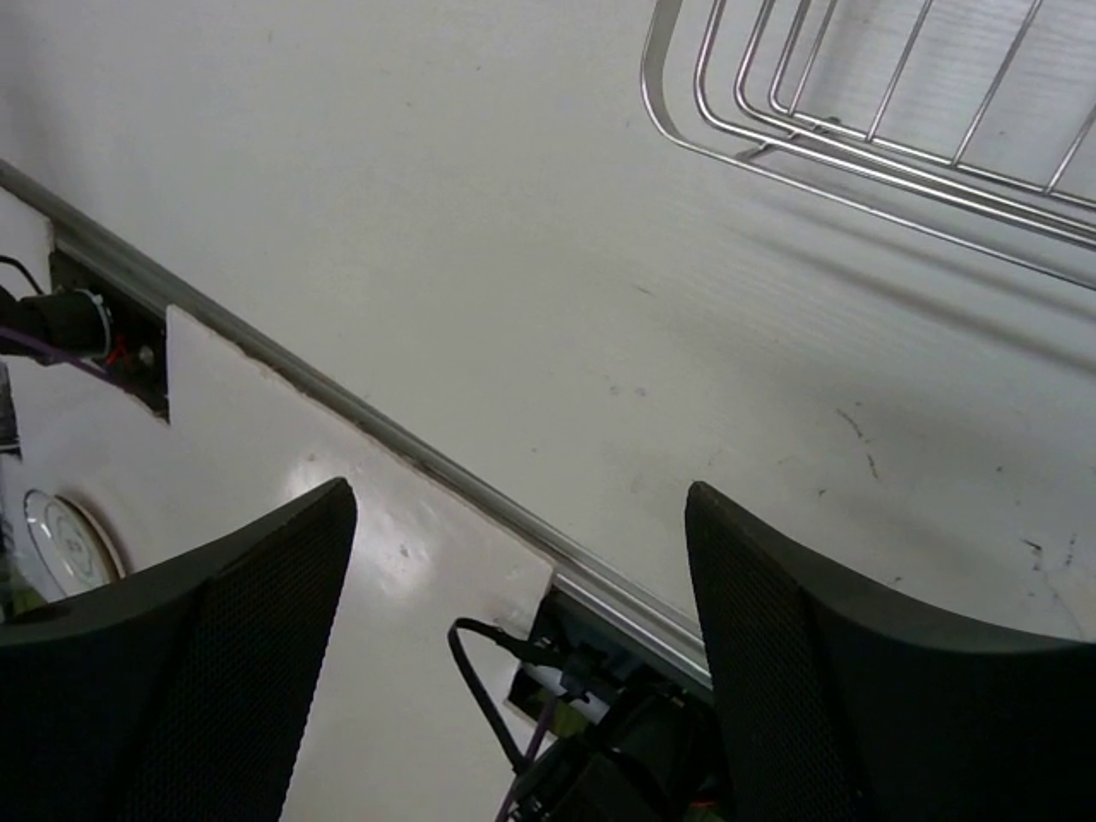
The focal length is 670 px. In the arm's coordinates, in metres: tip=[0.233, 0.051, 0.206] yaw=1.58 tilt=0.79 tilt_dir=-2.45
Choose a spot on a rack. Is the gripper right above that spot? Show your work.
Rack: at (887, 136)
Where the gripper would land: (768, 351)
Offset right in the image ≈ 0.039 m
Offset up in the image ≈ 0.091 m
Image right, in the arm's axes = (cos(yaw), sin(yaw)) = (cos(1.58), sin(1.58)) = (-0.009, 1.000)
Image up, in the arm's axes = (-sin(yaw), cos(yaw)) = (-1.000, -0.009)
Move = offset right · image right + offset up · image up = 0.039 · (-0.009, 1.000) + 0.091 · (-1.000, -0.009) = (-0.091, 0.038) m
New position = tip + move = (0.233, 0.051) + (-0.091, 0.038) = (0.142, 0.089) m
Length of the move = √((-0.091)² + 0.038²) = 0.099 m
Lined up (within 0.02 m)? 0.099 ≥ 0.02, so no
